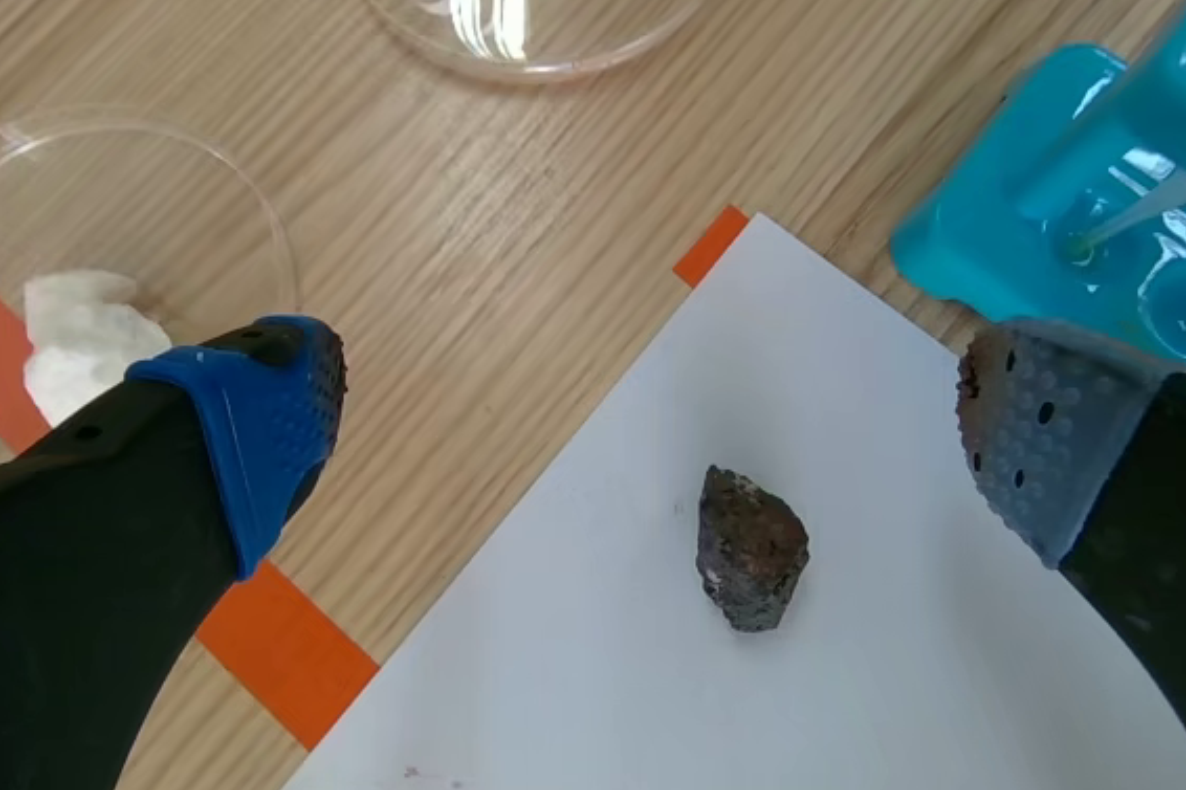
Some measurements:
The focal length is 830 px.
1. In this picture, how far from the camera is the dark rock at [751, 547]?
Approximately 5.4in.
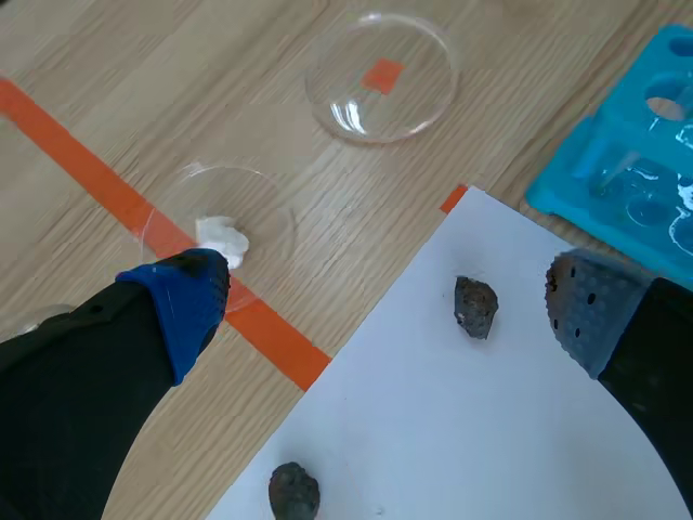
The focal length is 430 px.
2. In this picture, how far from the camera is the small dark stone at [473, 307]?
Approximately 7.4in.
